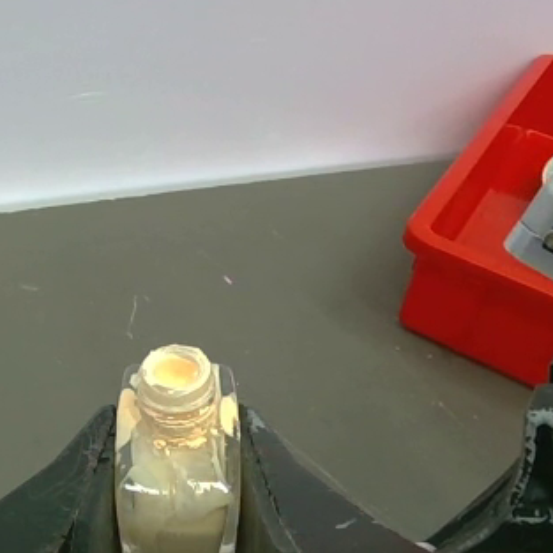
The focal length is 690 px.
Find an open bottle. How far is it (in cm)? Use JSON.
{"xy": [177, 520], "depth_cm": 8.8}
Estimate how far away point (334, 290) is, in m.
0.493
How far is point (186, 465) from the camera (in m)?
0.109
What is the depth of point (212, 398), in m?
0.114
